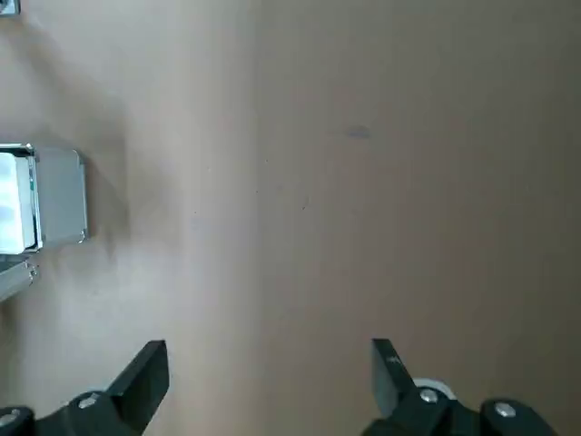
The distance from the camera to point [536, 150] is 0.57 m.
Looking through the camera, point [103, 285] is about 0.64 m away.
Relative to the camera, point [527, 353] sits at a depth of 0.61 m.
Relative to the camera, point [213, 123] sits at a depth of 0.60 m.
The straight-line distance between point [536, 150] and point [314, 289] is 0.44 m.
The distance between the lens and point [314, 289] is 0.62 m.
